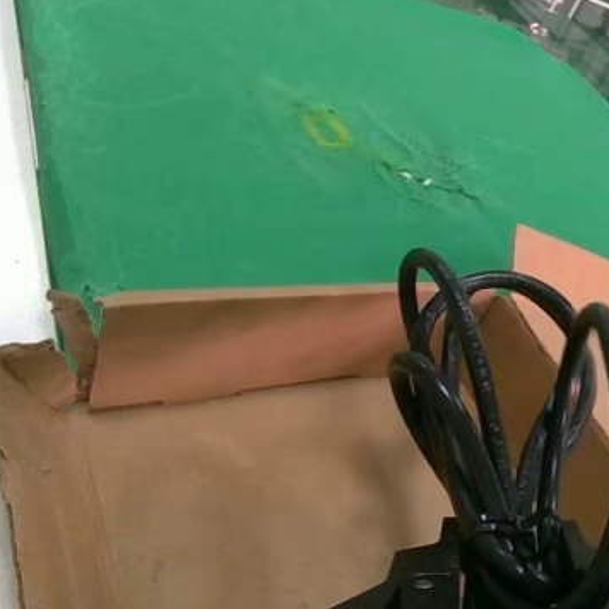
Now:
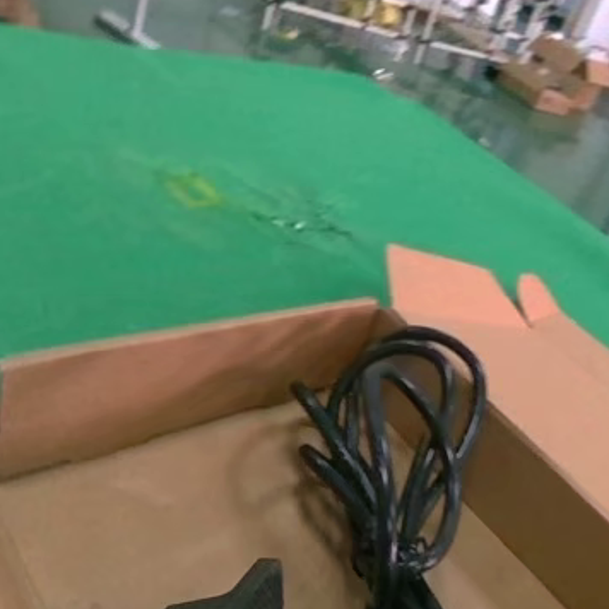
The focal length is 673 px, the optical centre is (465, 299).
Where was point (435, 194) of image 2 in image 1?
[572, 168]
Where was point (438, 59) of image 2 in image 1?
[593, 15]
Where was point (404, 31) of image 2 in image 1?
out of view
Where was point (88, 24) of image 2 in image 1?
out of view
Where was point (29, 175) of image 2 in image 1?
[174, 90]
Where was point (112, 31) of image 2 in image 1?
out of view
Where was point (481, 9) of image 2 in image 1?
out of view
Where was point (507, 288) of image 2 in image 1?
out of view
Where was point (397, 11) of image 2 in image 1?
out of view
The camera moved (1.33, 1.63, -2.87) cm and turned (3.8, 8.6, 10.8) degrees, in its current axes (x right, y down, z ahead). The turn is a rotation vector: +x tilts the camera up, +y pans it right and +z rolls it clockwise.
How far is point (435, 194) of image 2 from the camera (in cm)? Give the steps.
Match in image 1: (572, 168)
Lens distortion: small
With the camera's turn undone = (572, 168) rotated by (-3.8, -8.6, -10.8) degrees = (448, 207)
Parallax in x = 448 - 435 = 13 px
Pixels from centre = 448 - 465 = -17 px
Depth = (focal length * move right - pixels from centre * move ahead) / parallax = (673 * 1.33 - (-17) * (-2.87)) / 13 = (895.09 - 48.79) / 13 = 846.3 / 13 = 65.1 cm
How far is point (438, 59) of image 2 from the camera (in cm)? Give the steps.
Match in image 1: (593, 15)
Lens distortion: small
With the camera's turn undone = (593, 15) rotated by (-3.8, -8.6, -10.8) degrees = (440, 60)
Parallax in x = 440 - 438 = 2 px, too small to triangulate
Depth by eye: about 489.5 cm
